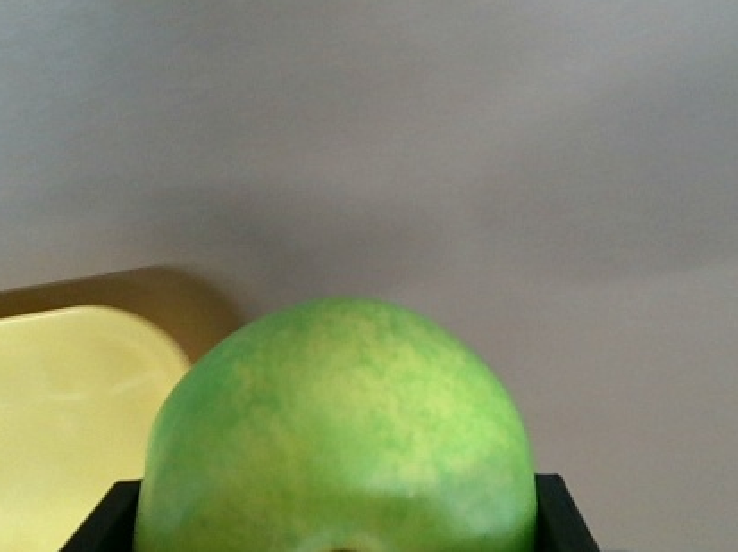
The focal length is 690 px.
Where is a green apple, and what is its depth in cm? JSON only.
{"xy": [338, 499], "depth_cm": 11.1}
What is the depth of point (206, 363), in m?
0.132
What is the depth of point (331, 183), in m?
0.276
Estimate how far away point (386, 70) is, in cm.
25.4
